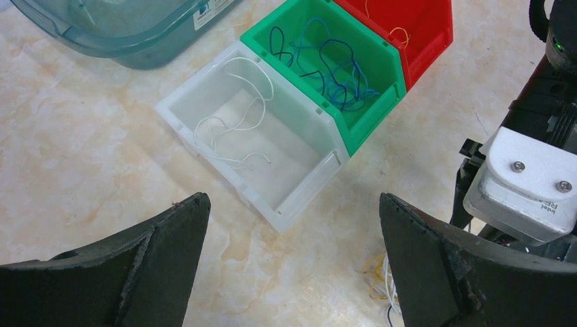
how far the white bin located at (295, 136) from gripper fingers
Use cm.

About 23.6 cm.

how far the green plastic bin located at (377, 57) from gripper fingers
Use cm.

About 27.1 cm.

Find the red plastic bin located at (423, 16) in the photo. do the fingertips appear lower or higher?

Lower.

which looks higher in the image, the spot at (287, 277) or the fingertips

The fingertips.

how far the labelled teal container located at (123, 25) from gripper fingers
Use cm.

About 41.4 cm.

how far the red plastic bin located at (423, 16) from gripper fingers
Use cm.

About 38.7 cm.

